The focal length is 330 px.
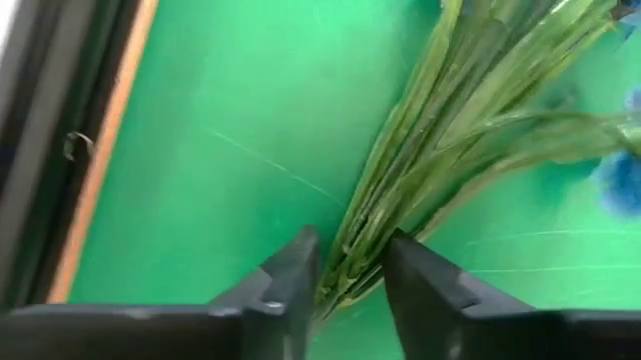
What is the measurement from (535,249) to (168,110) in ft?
0.396

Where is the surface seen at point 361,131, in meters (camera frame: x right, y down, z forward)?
(0.011, -0.015, 0.096)

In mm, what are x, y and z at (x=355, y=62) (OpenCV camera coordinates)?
(9, -36, 96)

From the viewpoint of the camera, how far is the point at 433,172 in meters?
0.093

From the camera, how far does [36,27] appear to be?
0.085m

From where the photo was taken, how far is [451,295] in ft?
0.209

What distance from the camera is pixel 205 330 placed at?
3.6cm

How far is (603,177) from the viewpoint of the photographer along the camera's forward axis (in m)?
0.101

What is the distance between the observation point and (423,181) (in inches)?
3.67

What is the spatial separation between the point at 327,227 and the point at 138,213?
0.055m

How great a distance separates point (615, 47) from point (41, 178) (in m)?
0.172

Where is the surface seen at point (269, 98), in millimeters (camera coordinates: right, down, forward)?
(-16, -25, 97)

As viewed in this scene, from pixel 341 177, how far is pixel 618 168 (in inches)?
3.41

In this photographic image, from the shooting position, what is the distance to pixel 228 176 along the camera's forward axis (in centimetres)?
9.6

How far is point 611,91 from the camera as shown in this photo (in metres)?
0.098

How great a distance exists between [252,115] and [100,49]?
46 millimetres

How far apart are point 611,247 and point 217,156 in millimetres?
127

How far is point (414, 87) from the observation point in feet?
0.307
